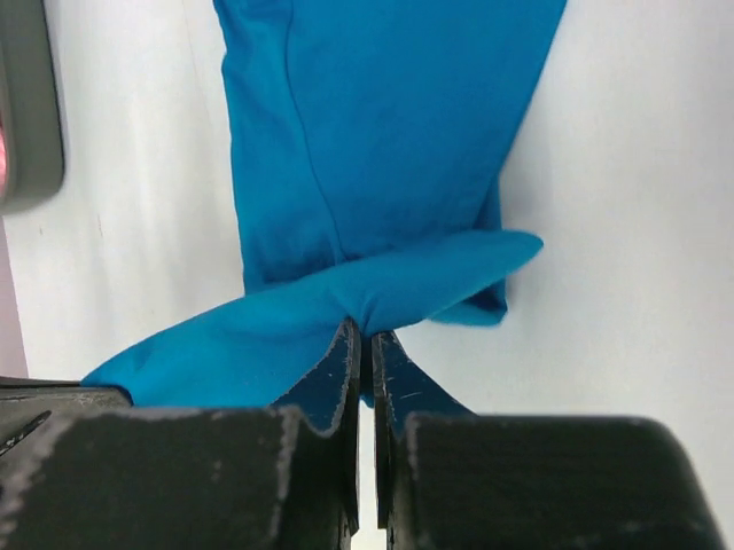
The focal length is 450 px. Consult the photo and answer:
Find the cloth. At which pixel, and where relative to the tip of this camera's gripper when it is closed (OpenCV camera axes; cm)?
(379, 149), offset (0.6, -10.0, 14.2)

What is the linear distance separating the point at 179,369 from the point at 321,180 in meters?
0.161

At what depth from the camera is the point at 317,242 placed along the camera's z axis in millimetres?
322

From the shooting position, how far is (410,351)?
1.010 ft

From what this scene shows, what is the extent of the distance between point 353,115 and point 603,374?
8.67 inches

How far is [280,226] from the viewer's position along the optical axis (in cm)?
34.3

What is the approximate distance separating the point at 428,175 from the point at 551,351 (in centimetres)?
12.7

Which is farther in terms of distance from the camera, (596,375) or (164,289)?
(164,289)

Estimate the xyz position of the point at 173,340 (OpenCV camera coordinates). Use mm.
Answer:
(-99, 31, 224)

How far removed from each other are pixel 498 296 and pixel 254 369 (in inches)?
5.79

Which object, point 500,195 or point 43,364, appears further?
point 43,364

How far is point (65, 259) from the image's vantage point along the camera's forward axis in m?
0.547

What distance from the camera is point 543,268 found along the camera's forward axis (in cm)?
25.7

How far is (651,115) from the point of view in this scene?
0.728 ft

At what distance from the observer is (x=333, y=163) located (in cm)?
31.1

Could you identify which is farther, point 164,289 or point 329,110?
point 164,289

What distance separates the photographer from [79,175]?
50.7 centimetres

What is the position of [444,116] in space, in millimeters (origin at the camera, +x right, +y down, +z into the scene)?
(43, -97, 267)
